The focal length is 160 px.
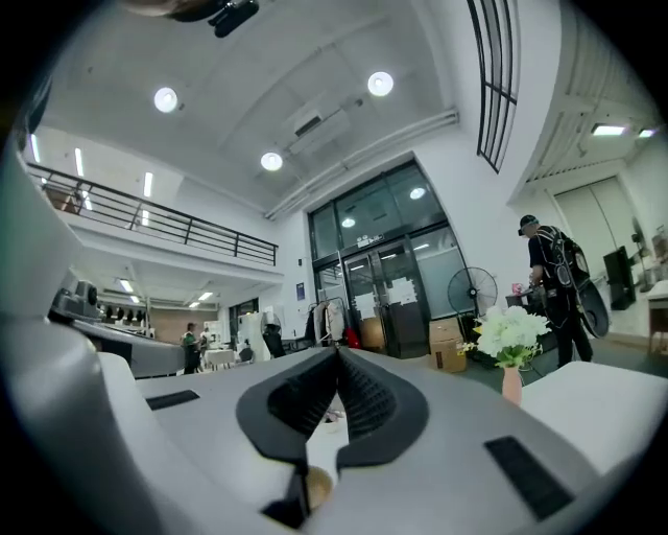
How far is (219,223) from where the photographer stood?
150.48 inches

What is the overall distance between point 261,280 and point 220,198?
2.952 meters

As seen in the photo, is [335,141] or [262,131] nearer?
[262,131]

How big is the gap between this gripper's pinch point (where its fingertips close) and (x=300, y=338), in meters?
4.291

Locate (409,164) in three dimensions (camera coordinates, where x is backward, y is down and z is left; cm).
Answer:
(-379.6, -305.1, -200.0)

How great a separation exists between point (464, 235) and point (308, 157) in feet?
16.218

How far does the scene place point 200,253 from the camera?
9.766ft

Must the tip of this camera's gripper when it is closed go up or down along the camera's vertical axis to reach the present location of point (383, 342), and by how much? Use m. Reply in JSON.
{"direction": "down", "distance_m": 1.553}

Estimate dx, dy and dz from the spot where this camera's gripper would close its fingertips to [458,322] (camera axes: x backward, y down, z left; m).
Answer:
(-2.465, 0.927, -2.318)

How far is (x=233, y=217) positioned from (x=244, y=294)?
2874mm

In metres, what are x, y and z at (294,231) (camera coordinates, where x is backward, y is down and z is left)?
(-5.088, -1.341, 1.483)

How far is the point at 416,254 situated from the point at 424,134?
3417 millimetres

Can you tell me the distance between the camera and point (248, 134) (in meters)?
3.266

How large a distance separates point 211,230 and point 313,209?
324.8cm

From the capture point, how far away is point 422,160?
326.1 centimetres

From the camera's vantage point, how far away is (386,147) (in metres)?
3.611

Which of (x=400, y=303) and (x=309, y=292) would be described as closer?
(x=400, y=303)

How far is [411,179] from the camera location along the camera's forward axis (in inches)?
146.64

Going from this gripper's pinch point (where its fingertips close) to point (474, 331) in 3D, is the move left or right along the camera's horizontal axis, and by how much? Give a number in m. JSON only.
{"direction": "right", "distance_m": 2.032}

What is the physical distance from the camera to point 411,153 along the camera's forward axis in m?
3.514

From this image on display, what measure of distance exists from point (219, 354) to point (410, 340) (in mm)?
5697

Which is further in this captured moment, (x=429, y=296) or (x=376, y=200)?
(x=376, y=200)

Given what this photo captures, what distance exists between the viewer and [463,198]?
2678 mm

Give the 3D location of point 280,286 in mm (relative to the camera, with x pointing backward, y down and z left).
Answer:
(-4970, 494, 1925)

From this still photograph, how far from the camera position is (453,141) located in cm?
282.1
